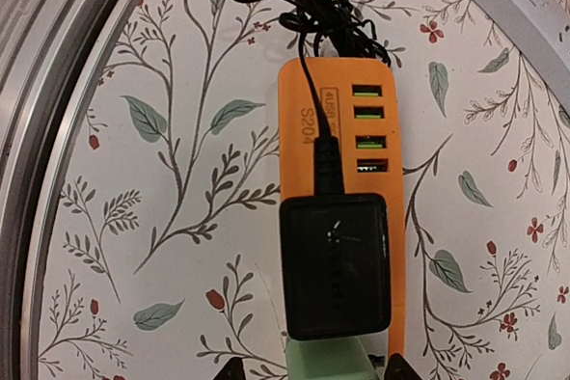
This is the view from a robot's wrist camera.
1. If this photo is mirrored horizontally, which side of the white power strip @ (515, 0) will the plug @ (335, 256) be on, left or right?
Right.
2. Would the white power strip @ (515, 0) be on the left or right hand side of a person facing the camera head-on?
Left.
